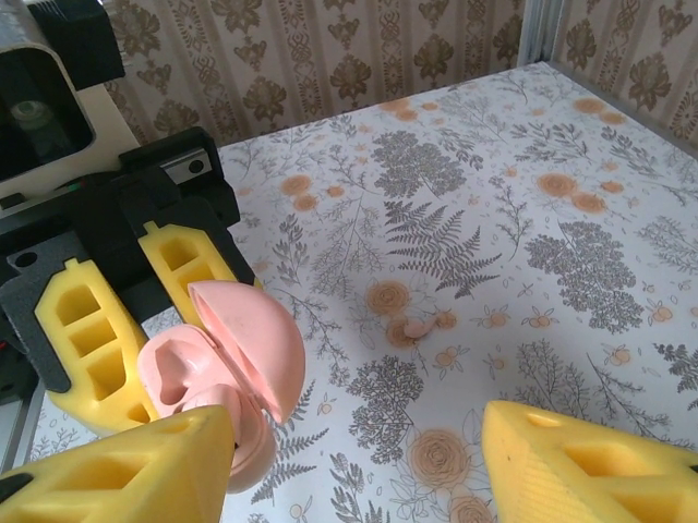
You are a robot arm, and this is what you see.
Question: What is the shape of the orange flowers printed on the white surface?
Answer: The printed orange flowers are roughly round.

Question: Compare the depth of the surface at 50,429 and the surface at 510,411. Which is farther?
Answer: surface at 50,429

Question: Could you estimate how far the tiny pinkish nub near 418,326 is from the camera? Report lengths in cm.
Answer: 36.2

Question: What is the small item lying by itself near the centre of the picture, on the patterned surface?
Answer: It appears to be a small pink earbud.

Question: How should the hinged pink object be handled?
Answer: It should be gripped gently by its body, without straining the hinge of the open lid.

Question: Which is closest to the camera between the surface at 459,312 and the surface at 362,193?
Answer: surface at 459,312

